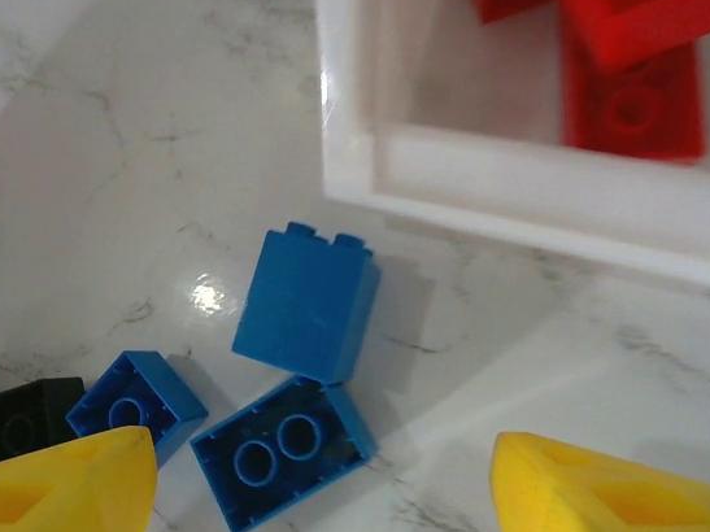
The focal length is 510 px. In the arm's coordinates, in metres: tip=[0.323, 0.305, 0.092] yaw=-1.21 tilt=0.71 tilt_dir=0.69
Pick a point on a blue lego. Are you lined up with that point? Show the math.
Blue lego: at (299, 437)
Going straight down, the gripper lands at: (387, 424)
Offset right in the picture ≈ -0.024 m
Offset up in the picture ≈ -0.004 m
Picture right, in the arm's axes = (cos(yaw), sin(yaw)) = (cos(-1.21), sin(-1.21)) = (0.353, -0.936)
Picture up, in the arm's axes = (-sin(yaw), cos(yaw)) = (0.936, 0.353)
Move = offset right * picture right + offset up * picture up = -0.024 * (0.353, -0.936) + (-0.004) * (0.936, 0.353) = (-0.012, 0.021) m
New position = tip + move = (0.323, 0.305) + (-0.012, 0.021) = (0.311, 0.326) m
Length of the move = sqrt((-0.012)^2 + 0.021^2) = 0.024 m
Lined up (within 0.02 m)? 0.024 >= 0.02, so no
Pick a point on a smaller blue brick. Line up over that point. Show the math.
Smaller blue brick: at (140, 391)
Going straight down, the gripper lands at: (387, 424)
Offset right in the picture ≈ -0.079 m
Offset up in the picture ≈ 0.009 m
Picture right, in the arm's axes = (cos(yaw), sin(yaw)) = (cos(-1.21), sin(-1.21)) = (0.353, -0.936)
Picture up, in the arm's axes = (-sin(yaw), cos(yaw)) = (0.936, 0.353)
Move = offset right * picture right + offset up * picture up = -0.079 * (0.353, -0.936) + 0.009 * (0.936, 0.353) = (-0.019, 0.077) m
New position = tip + move = (0.323, 0.305) + (-0.019, 0.077) = (0.304, 0.382) m
Length of the move = sqrt((-0.019)^2 + 0.077^2) = 0.079 m
Lined up before the move (within 0.02 m)? 0.079 >= 0.02, so no
